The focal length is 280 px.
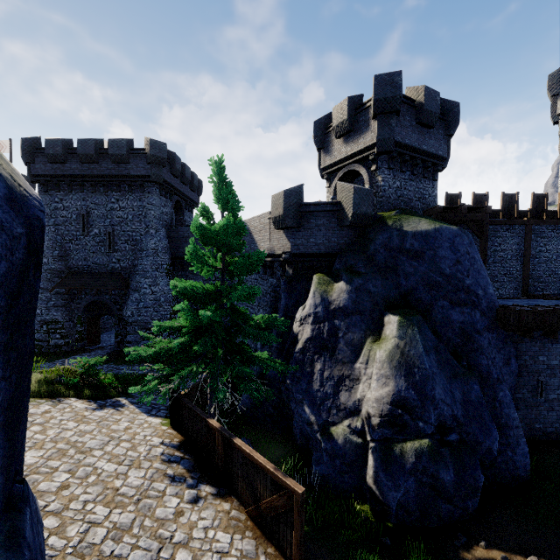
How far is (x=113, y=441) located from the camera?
8.66 m

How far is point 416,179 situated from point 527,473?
14.3 m

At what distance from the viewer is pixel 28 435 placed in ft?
27.2

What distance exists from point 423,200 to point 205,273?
13812 mm

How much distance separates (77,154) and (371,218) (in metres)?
23.6

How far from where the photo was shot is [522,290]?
18.9 metres

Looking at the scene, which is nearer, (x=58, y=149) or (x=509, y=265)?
(x=509, y=265)

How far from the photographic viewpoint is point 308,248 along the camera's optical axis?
14492 mm

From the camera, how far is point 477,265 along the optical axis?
12.8 metres

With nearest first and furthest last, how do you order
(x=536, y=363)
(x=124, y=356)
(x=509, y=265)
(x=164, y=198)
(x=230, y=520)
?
(x=230, y=520) < (x=536, y=363) < (x=509, y=265) < (x=124, y=356) < (x=164, y=198)

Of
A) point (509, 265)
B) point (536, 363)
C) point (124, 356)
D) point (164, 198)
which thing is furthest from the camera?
point (164, 198)

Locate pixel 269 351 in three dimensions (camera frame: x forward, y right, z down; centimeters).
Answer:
(1495, -58, 381)

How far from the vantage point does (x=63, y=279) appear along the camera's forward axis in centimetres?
2292

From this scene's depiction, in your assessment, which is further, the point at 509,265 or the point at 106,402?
the point at 509,265

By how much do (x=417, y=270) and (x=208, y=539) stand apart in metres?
11.6

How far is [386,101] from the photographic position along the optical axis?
14.1 metres

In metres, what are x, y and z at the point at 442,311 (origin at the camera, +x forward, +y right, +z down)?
(11.68, 6.77, 1.30)

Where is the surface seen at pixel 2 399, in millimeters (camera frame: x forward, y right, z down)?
(2088, -2072, 891)

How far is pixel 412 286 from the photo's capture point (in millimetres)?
12102

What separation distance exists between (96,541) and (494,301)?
15.5 meters

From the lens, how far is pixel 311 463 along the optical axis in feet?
33.9

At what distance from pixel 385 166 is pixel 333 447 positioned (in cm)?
1368

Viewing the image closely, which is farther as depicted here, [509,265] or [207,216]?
[509,265]
